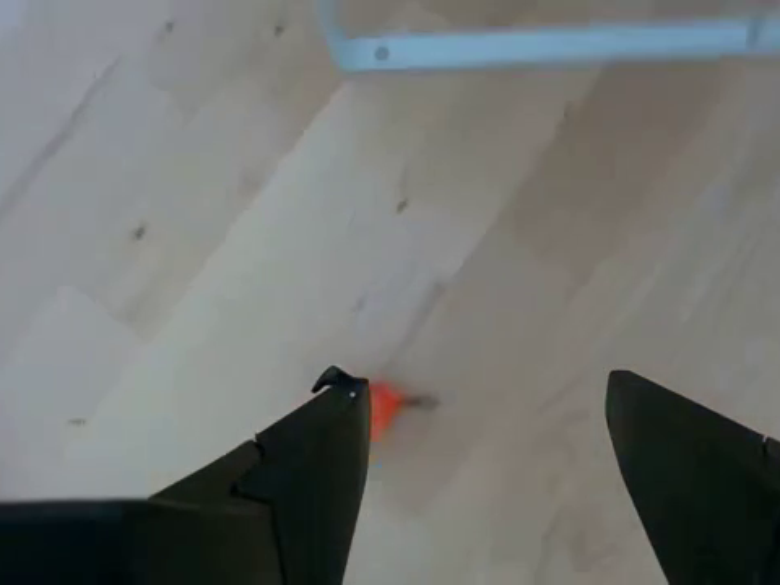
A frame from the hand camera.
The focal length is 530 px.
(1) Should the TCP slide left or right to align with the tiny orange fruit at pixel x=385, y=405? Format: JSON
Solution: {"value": "left"}
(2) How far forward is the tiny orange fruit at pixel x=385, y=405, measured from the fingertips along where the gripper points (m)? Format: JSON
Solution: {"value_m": 0.094}
